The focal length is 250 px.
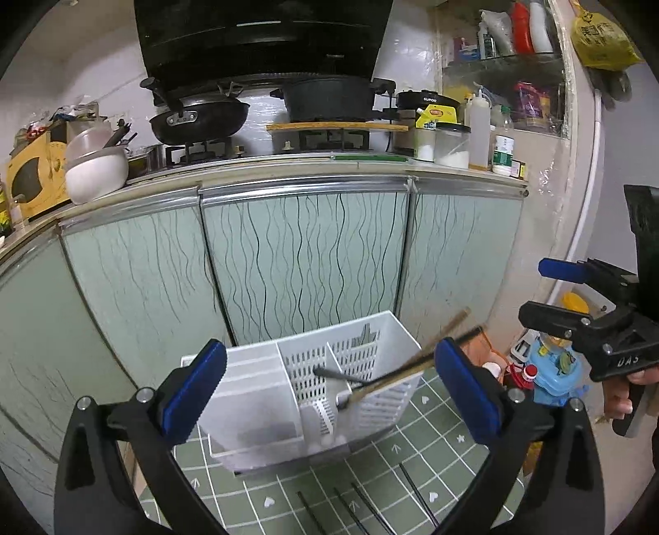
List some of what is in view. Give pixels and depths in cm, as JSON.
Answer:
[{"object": "brown wooden chopstick", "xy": [412, 366], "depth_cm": 23.8}, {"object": "white utensil holder", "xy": [313, 395], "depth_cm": 32.2}, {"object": "pale cabinet doors", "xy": [305, 264], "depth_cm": 56.6}]

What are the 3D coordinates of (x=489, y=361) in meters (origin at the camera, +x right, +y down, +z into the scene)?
(0.529, 0.292, 0.681)

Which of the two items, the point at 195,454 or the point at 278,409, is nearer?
the point at 278,409

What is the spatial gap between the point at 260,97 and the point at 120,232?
759 millimetres

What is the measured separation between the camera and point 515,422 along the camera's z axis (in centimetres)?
4.9

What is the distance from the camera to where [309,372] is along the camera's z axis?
292 mm

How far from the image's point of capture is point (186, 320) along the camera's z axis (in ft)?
1.869

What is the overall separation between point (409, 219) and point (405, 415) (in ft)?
1.341

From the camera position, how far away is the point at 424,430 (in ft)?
1.043

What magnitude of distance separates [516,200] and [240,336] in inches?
35.30

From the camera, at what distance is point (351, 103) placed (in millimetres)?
602

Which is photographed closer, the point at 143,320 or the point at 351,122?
the point at 143,320

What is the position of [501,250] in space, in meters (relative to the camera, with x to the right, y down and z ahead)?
(0.547, -0.070, 0.667)

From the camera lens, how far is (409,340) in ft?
0.836

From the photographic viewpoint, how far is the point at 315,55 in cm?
68.1

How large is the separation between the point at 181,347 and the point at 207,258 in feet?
1.011

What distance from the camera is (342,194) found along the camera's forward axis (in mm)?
505

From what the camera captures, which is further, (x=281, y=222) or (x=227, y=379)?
(x=281, y=222)
